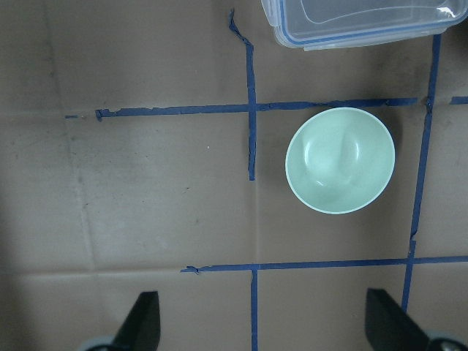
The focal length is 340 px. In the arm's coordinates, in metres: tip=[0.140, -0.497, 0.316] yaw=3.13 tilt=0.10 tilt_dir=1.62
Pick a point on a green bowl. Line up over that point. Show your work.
Green bowl: pixel (340, 155)
Going straight down, the gripper lands at: (243, 168)
Error right in the image ≈ 0.131 m
Error up in the image ≈ 0.017 m
Image right, in the arm's axes = (cos(yaw), sin(yaw)) = (cos(3.13), sin(3.13)) = (-1.000, 0.012)
Image up, in the arm's axes = (-sin(yaw), cos(yaw)) = (-0.012, -1.000)
Move = error right × image right + error up × image up = 0.131 × (-1.000, 0.012) + 0.017 × (-0.012, -1.000) = (-0.131, -0.015) m
Goal = tip + move = (0.140, -0.497) + (-0.131, -0.015) = (0.009, -0.512) m
Distance to move = √((-0.131)² + (-0.015)²) = 0.132 m
Lined up before moving (within 0.02 m)? 0.132 ≥ 0.02, so no
